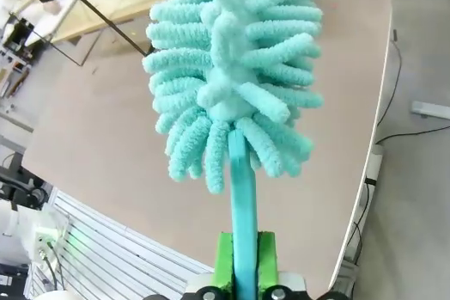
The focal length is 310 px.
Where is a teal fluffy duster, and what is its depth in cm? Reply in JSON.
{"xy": [235, 31], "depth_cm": 9.8}
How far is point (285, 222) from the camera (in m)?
0.465
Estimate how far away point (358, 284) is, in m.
1.131
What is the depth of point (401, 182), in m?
1.175
